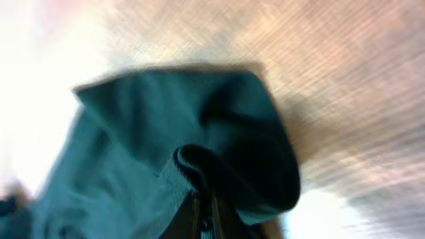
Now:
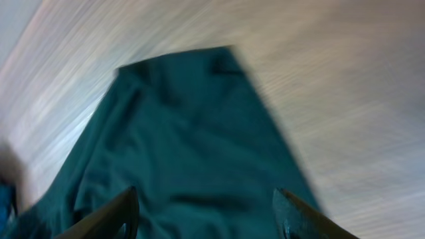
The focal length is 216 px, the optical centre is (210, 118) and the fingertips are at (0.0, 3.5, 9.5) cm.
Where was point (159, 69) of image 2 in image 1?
[133, 97]
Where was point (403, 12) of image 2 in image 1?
out of view
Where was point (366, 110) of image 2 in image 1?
out of view
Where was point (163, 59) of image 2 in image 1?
[140, 79]
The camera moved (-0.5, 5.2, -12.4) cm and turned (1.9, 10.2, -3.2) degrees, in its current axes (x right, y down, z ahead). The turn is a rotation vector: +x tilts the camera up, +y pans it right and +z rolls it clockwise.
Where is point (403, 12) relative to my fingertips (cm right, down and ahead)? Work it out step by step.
Same point in image 1: out of view, so can't triangulate
Estimated depth ≈ 17.0 cm
Right of the camera ≈ 15.3 cm
Down from the camera ≈ -8.5 cm
Offset = (right, down, depth) - fingertips = (15.3, -8.5, 17.0) - (0.0, 3.5, 9.5) = (15.3, -12.0, 7.5) cm
Between the fingers? no
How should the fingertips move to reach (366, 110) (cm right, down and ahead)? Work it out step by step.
Same point in image 1: out of view, so can't triangulate
Estimated depth ≈ 18.5 cm
Right of the camera = (x - centre x) × depth / focal length = (366 - 210) × 18.5 / 216 = 13.4 cm
Down from the camera = (y - centre y) × depth / focal length = (110 - 118) × 18.5 / 216 = -0.7 cm
Offset = (right, down, depth) - fingertips = (13.4, -0.7, 18.5) - (0.0, 3.5, 9.5) = (13.4, -4.2, 9.0) cm
Between the fingers? no
